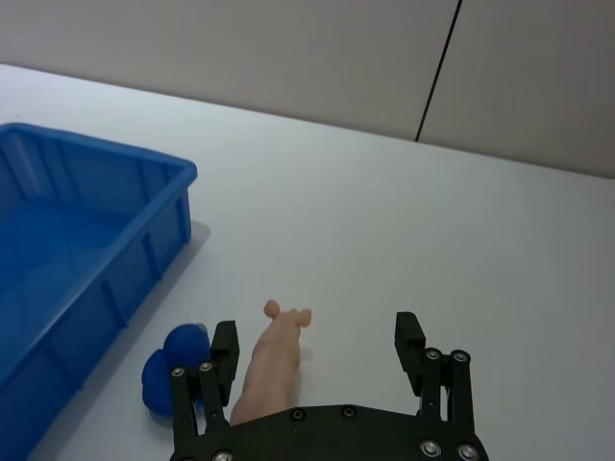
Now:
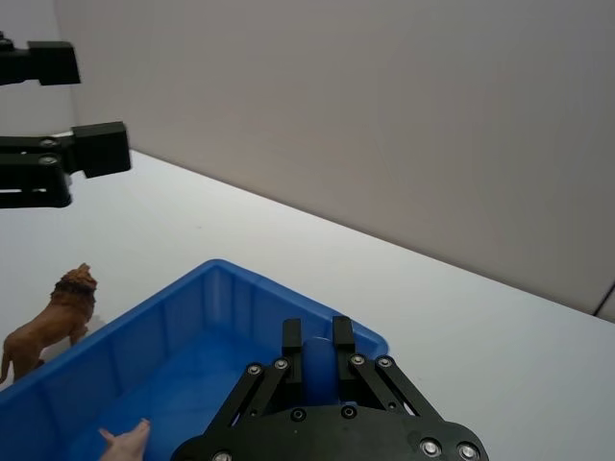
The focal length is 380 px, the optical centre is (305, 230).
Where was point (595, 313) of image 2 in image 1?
[416, 139]
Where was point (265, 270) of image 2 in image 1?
hidden
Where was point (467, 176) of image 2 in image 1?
[287, 20]
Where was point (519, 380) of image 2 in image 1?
[344, 195]
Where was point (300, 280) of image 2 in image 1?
hidden
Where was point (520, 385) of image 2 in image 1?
[344, 198]
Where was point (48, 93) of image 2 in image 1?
out of view
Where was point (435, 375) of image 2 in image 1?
[269, 203]
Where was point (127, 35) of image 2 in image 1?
out of view
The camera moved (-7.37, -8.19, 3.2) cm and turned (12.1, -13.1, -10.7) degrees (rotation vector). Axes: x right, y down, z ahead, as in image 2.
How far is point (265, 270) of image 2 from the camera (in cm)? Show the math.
In image 1: hidden, so can't triangulate
Estimated depth ≈ 46.8 cm
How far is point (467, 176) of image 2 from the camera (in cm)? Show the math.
In image 1: (287, 20)
Lens distortion: small
Without the rotation = (287, 20) rotated by (-12.1, 13.1, 10.7) degrees = (402, 119)
Shift in x = 402 - 467 = -65 px
Pixels from centre = 402 - 305 = 97 px
Depth = (focal length × move right - pixels from centre × move ahead) / shift = (380 × (-7.37) - 97 × 3.2) / (-65) = (-2800.6 - 310.4) / (-65) = -3111 / (-65) = 47.9 cm
